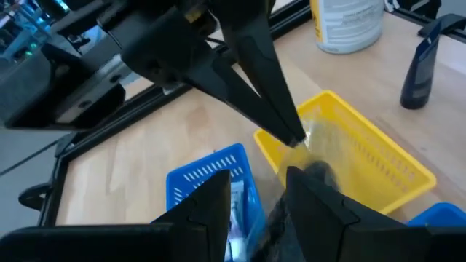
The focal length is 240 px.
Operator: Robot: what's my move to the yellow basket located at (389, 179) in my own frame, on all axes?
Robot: 15.7 cm right, 7.8 cm down and 12.5 cm forward, gripper frame.
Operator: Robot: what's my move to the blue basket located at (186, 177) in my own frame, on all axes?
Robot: 7.6 cm left, 11.1 cm down and 18.5 cm forward, gripper frame.
